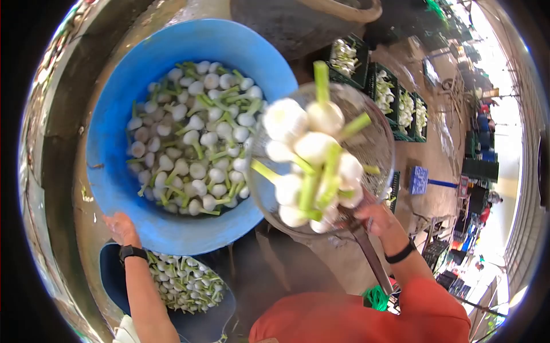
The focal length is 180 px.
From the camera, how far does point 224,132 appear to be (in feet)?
1.782

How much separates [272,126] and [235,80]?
0.443 m

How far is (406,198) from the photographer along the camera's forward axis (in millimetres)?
1657

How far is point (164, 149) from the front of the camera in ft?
1.578

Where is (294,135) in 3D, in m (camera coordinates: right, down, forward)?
(0.011, -0.041, 0.215)

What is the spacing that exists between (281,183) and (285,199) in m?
0.024

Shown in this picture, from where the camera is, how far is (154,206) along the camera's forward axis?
486 millimetres

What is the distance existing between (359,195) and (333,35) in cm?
64.7

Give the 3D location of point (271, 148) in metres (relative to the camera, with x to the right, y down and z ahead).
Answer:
(-0.020, -0.030, 0.257)

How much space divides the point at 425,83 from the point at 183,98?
3.118m

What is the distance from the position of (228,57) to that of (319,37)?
38.0 cm

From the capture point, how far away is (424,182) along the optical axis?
1.720 meters

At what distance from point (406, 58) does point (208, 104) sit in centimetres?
258.5

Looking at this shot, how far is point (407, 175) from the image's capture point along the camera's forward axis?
1654 millimetres

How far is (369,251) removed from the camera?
1.054 feet

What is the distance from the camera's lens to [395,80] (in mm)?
1178

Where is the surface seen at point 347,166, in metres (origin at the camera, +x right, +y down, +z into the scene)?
(0.085, -0.003, 0.229)

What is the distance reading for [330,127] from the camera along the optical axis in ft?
0.789
